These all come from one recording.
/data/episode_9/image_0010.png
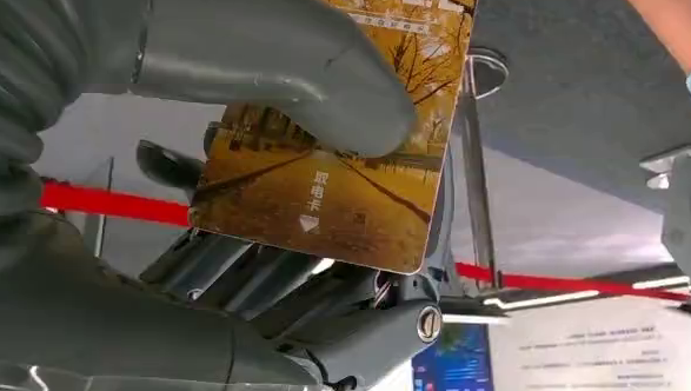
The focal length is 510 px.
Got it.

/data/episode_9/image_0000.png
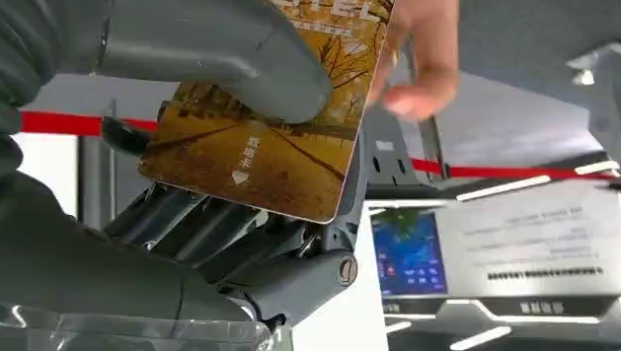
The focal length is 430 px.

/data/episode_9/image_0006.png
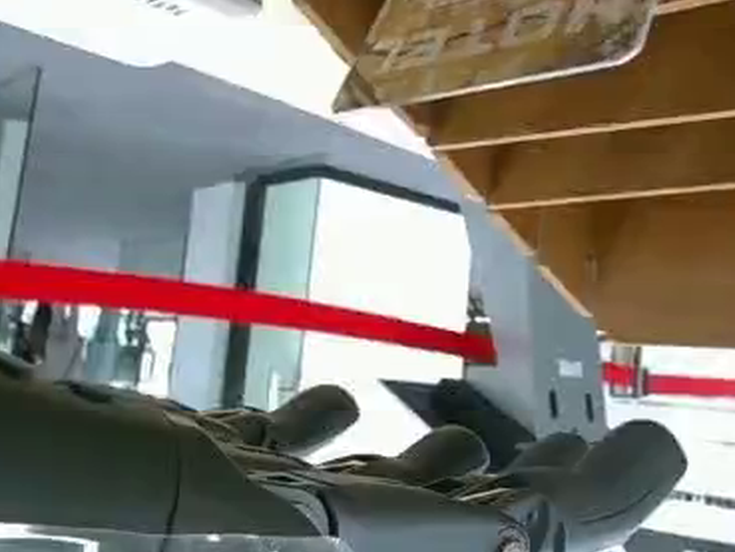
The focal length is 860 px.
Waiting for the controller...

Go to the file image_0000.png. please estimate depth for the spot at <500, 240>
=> around 7.48 m
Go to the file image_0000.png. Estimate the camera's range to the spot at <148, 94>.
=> around 2.71 m
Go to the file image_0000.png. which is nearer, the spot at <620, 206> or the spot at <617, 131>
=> the spot at <617, 131>
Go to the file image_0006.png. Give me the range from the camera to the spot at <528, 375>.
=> around 1.45 m
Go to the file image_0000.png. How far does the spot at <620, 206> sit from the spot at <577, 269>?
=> around 1.15 m
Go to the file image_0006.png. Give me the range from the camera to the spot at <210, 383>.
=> around 4.08 m
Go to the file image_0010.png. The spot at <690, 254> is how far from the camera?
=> around 2.69 m
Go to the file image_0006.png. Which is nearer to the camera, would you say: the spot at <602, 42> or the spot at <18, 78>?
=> the spot at <602, 42>
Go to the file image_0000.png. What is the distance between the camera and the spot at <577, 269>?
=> around 6.56 m
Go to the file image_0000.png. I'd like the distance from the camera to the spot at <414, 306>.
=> around 8.76 m
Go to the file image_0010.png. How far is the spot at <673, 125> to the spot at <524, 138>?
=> around 0.78 m
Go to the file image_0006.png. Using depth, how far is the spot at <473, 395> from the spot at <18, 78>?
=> around 2.12 m
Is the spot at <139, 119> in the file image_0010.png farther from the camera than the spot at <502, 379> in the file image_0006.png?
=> yes
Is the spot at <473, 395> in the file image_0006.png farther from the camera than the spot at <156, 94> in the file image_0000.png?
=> no
